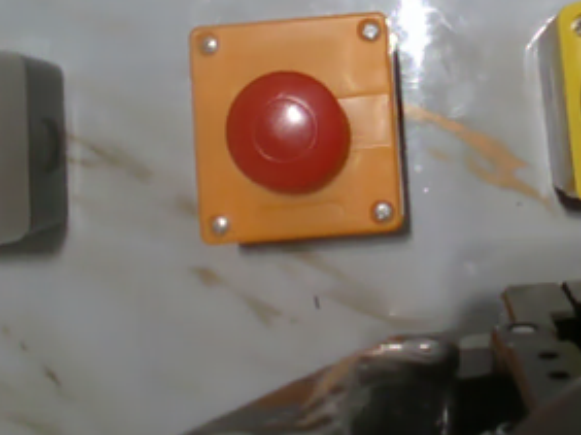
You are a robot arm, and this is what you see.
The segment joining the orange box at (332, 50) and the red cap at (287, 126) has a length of 39mm.
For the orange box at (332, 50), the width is 72mm.
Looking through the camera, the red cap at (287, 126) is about 307mm away.
